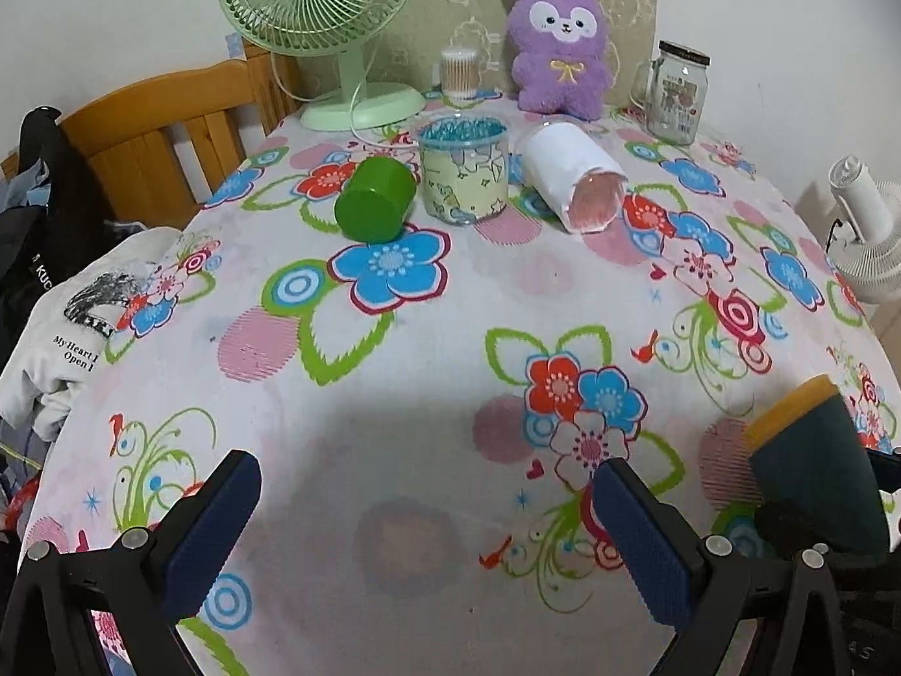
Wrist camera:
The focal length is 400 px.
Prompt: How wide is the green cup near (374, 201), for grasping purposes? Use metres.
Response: 0.050

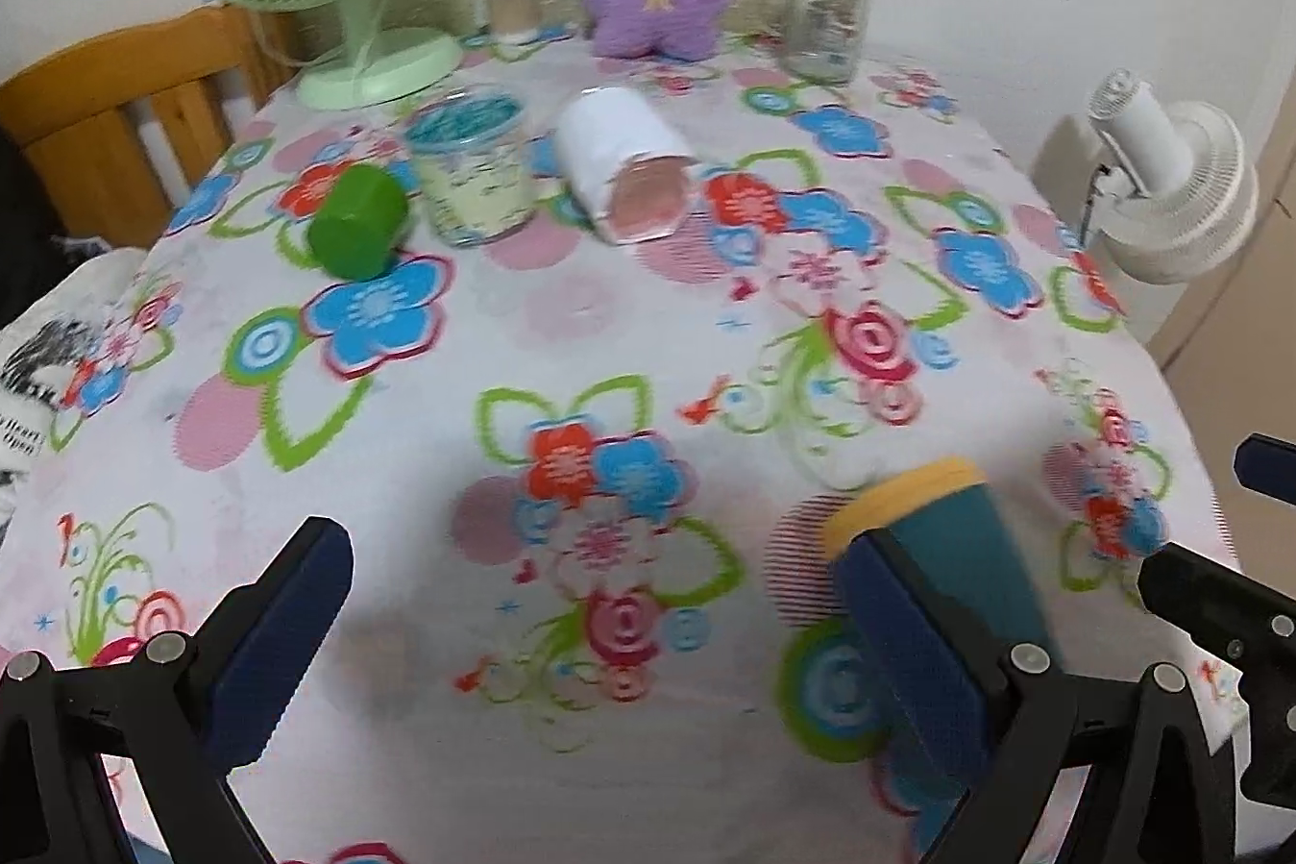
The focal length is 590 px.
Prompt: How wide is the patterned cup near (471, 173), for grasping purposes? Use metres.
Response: 0.063

